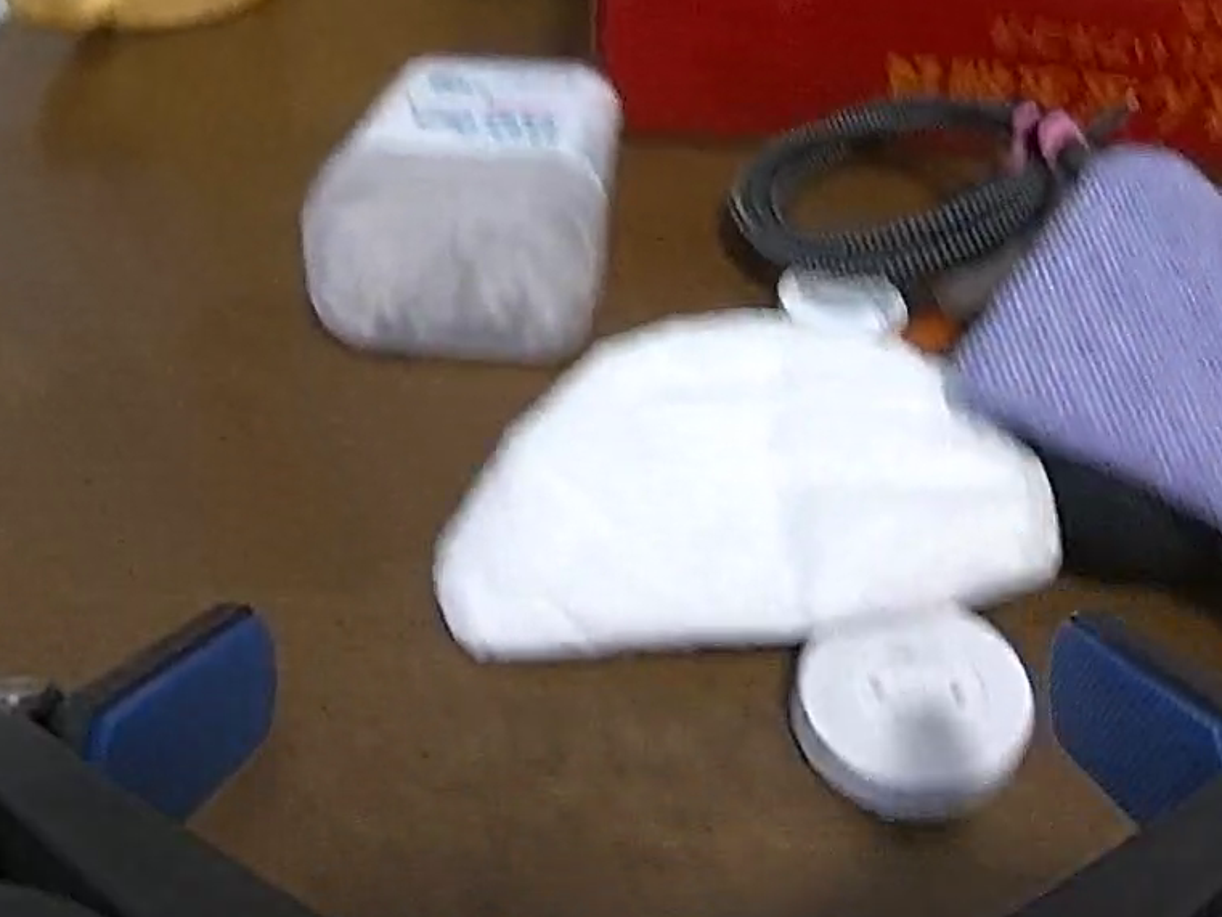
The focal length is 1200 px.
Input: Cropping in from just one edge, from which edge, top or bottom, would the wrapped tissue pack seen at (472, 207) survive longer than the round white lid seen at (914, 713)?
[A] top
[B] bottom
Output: B
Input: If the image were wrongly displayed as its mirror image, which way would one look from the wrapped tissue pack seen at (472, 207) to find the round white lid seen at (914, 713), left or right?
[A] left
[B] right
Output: A
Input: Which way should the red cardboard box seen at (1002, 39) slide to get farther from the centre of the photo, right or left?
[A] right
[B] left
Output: A
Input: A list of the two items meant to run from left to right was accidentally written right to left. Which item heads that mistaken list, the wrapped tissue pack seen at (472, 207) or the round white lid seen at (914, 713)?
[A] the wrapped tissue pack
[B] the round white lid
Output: B
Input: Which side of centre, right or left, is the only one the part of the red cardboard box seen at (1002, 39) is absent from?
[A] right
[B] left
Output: B
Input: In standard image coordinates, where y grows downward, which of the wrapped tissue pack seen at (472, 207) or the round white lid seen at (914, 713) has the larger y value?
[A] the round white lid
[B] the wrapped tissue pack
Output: A
